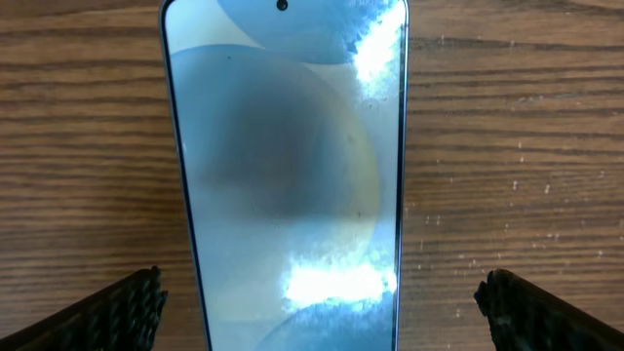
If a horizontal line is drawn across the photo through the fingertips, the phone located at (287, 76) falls above it.
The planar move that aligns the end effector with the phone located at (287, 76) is 0.8 cm to the left and 5.5 cm up.
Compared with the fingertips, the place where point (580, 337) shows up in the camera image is lower.
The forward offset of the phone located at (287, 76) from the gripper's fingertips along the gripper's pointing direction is 4.0 cm.
